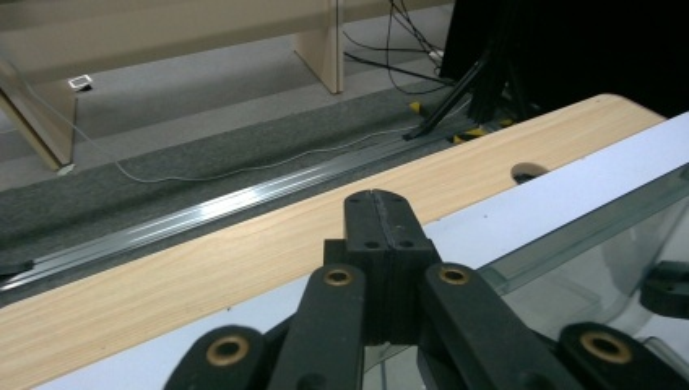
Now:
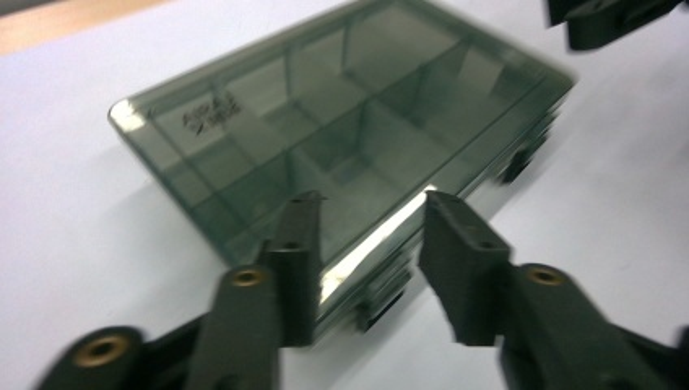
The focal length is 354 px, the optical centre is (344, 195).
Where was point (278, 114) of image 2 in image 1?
out of view
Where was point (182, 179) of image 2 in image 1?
out of view
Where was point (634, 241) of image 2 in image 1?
out of view
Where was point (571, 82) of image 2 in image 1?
out of view
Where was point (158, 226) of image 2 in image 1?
out of view
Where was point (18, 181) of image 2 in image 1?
out of view
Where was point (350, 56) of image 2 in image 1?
out of view
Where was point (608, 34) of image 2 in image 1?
moved
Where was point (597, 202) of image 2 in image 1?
out of view
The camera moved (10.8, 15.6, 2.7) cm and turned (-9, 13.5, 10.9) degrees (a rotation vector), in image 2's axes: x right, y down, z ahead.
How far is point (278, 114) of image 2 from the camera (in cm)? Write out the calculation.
In image 1: out of view, so can't triangulate
Estimated depth ~ 16.7 cm
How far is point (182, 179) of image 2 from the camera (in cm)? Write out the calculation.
In image 1: out of view, so can't triangulate
Estimated depth ~ 14.2 cm
